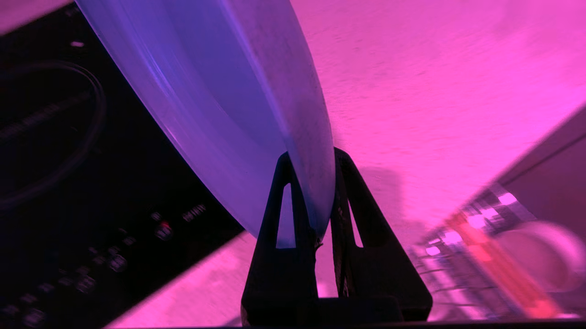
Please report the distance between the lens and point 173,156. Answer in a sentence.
The depth of point 173,156 is 30.8 cm.
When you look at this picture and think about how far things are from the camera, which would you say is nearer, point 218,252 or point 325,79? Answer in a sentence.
In the depth comparison of point 218,252 and point 325,79, the closer one is point 218,252.
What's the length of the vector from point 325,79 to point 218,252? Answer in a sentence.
Going straight from point 325,79 to point 218,252 covers 21.8 cm.
